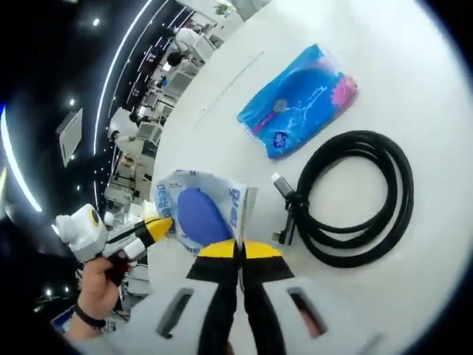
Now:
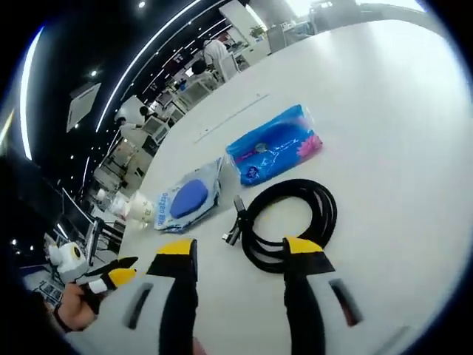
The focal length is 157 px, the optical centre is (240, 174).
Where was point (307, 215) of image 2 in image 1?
[378, 179]
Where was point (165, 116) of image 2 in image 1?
[156, 116]
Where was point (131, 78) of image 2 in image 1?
[112, 93]
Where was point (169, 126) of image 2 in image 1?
[162, 125]
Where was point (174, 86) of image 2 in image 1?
[156, 85]
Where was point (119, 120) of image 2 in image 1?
[113, 135]
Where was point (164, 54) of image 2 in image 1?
[136, 60]
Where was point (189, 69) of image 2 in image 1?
[166, 64]
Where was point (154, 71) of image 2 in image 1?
[131, 78]
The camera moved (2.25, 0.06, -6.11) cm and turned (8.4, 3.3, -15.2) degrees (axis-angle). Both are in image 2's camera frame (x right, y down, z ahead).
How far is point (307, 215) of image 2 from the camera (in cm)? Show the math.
Same point in image 1: (378, 179)
Lens distortion: too large to triangulate
Depth by eye ~ 15.1 cm
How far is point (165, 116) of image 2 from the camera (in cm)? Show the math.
Same point in image 1: (156, 116)
Lens distortion: too large to triangulate
Depth by eye ~ 285.3 cm
